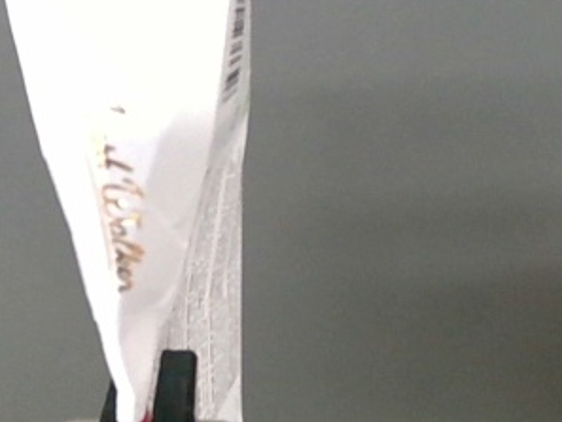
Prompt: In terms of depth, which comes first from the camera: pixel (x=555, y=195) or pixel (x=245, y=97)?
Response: Pixel (x=245, y=97)

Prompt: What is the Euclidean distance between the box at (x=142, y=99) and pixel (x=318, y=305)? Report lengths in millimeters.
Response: 544 mm

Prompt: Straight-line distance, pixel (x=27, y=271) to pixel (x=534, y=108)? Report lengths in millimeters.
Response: 449 mm

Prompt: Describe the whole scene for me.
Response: A white package with shiny script lettering stands out on the left side against a plain grey background. Its narrower side has fine print and a barcode, and dark gripper fingers show at the bottom. The right side of the view is empty grey surface.

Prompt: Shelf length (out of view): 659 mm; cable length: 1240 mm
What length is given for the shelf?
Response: 659 mm

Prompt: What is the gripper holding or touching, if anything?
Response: Apparently a white package

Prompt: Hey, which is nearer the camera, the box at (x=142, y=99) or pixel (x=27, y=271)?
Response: The box at (x=142, y=99)

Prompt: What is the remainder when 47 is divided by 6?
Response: The remainder is 5, because 6 times 7 is 42 and 47 minus 42 is 5.

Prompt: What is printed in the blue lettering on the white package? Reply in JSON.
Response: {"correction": "The lettering is gold or brown, not blue", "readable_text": "Walker"}

